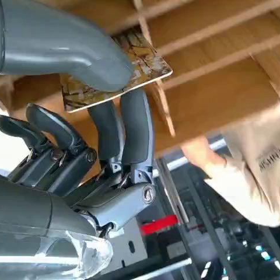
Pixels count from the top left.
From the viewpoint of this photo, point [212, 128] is 0.252 m away.
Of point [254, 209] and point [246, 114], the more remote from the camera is point [254, 209].
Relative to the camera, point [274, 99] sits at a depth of 0.249 m.
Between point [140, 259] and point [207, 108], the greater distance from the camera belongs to point [140, 259].
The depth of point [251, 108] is 0.250 m.
